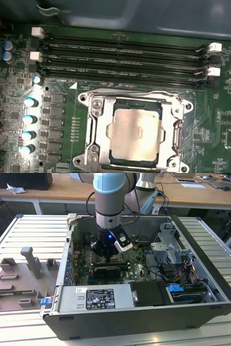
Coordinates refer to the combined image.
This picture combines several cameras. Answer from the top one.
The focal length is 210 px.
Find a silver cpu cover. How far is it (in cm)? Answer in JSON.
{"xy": [99, 137], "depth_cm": 17.8}
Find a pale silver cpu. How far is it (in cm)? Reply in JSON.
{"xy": [136, 135], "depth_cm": 17.7}
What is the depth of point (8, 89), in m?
0.182
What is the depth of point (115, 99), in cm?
18.0
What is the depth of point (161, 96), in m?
0.184
